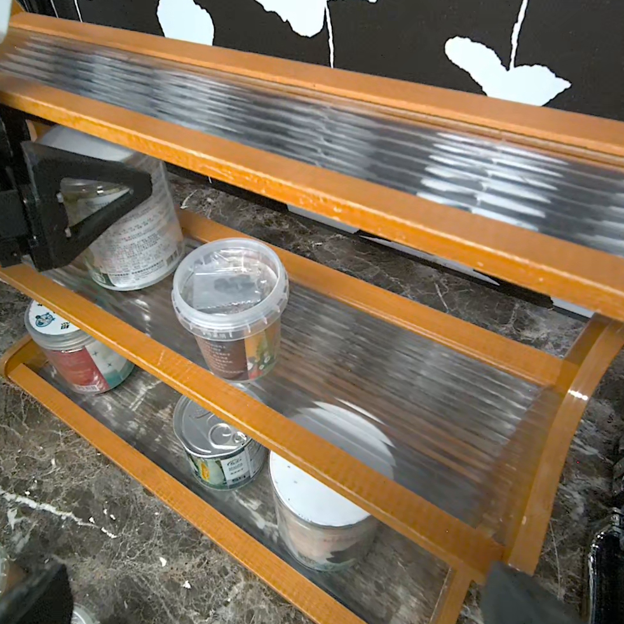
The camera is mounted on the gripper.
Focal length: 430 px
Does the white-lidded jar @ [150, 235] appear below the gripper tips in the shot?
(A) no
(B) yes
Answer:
A
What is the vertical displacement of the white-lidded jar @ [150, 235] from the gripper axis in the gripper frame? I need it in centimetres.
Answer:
up by 1.1 cm
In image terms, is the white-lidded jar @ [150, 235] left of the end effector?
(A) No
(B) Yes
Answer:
B
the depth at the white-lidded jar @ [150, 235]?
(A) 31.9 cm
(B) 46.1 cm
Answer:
A
